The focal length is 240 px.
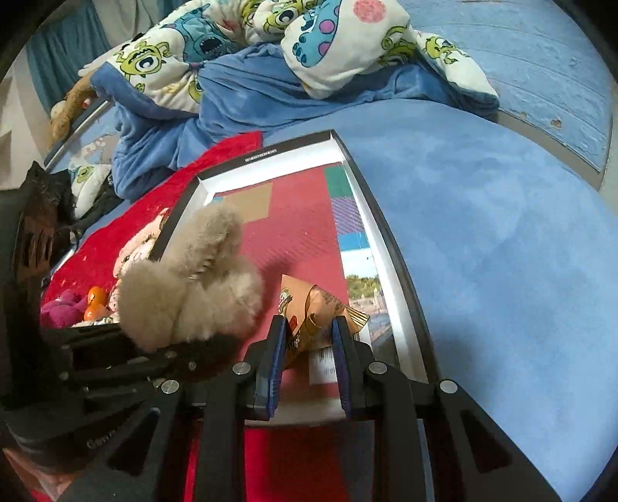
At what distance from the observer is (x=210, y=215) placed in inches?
4.44

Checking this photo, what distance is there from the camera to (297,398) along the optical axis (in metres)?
0.122

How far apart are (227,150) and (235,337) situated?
438mm

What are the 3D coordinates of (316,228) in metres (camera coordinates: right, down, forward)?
(0.007, -0.029, 0.207)

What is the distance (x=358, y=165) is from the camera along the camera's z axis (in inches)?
11.07

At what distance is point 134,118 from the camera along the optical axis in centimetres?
46.9

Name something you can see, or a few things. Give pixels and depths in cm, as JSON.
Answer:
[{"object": "tray", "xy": [390, 247], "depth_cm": 14.5}, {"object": "orange snack packet", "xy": [313, 313], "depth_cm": 11.2}]

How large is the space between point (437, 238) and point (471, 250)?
3.1 cm

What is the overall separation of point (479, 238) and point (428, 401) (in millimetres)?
151

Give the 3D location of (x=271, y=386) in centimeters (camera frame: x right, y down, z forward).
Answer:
(-1.3, 4.3, 7.4)

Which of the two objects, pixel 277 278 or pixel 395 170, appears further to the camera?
pixel 395 170

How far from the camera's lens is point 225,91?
52.3 centimetres

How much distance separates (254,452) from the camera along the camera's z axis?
0.103m

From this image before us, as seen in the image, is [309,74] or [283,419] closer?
[283,419]

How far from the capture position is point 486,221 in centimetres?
16.4

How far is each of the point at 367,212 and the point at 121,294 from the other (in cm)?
19.0

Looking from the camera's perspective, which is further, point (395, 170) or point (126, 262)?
point (126, 262)

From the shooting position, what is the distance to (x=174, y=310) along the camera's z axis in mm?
110
